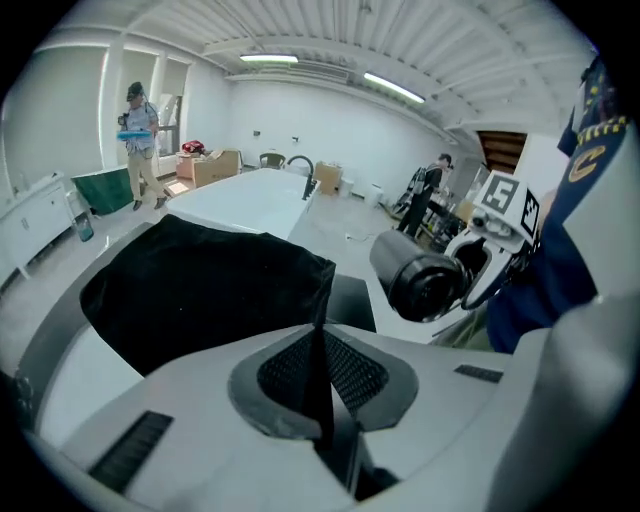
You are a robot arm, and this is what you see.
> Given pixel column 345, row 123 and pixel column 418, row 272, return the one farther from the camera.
pixel column 345, row 123
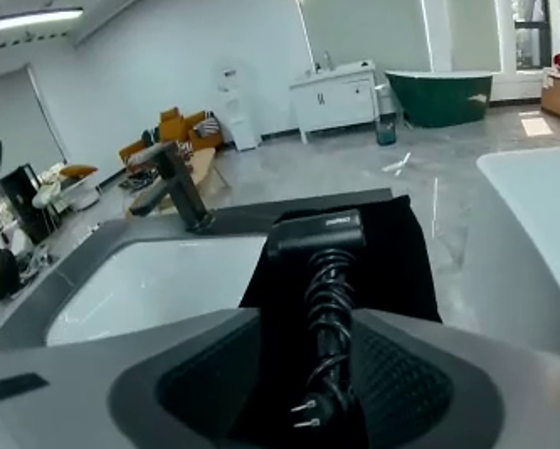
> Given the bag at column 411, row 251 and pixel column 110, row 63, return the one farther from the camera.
pixel column 110, row 63
